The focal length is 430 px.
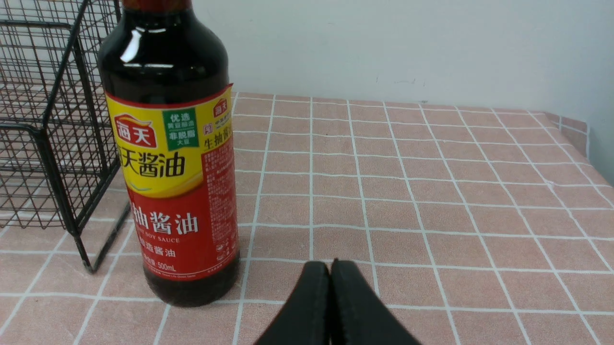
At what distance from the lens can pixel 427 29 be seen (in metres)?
0.544

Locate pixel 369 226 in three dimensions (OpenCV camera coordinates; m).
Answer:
(0.046, 0.040, 0.377)

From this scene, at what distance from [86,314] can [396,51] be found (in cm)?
45.2

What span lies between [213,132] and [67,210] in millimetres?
135

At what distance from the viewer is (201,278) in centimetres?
27.4

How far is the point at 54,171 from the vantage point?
0.267 m

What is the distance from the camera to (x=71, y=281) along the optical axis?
0.305 m

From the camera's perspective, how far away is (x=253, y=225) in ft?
1.204

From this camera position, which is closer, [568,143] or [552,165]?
[552,165]

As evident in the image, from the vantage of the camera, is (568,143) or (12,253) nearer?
(12,253)

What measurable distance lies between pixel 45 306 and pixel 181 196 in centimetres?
14.1

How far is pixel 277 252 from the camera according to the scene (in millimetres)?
343

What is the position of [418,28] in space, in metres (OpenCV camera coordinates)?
(0.127, -0.190, 0.543)

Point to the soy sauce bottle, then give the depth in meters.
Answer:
[172, 158], 0.215 meters

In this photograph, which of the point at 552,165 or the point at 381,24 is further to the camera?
the point at 381,24

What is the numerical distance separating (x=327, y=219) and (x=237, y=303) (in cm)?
11.5

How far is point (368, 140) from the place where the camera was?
1.653 ft

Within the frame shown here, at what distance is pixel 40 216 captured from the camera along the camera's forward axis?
0.356 metres
